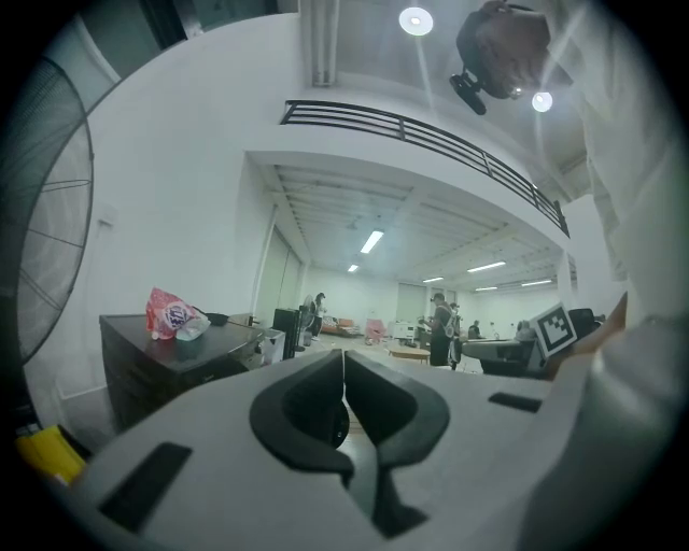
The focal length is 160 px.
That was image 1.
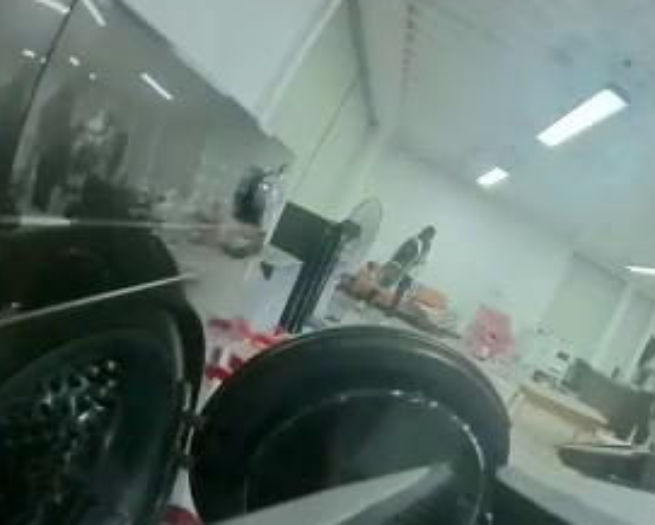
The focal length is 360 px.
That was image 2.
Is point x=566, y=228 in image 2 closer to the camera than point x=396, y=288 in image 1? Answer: yes
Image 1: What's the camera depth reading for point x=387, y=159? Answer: 141 cm
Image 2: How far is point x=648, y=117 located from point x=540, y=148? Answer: 173 cm
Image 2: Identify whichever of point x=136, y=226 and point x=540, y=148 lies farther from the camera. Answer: point x=540, y=148
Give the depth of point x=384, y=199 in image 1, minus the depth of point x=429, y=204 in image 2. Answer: -340 cm
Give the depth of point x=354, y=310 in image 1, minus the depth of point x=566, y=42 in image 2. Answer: 380 cm
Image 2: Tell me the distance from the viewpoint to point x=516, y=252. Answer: 528 cm
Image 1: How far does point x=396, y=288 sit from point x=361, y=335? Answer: 219 cm
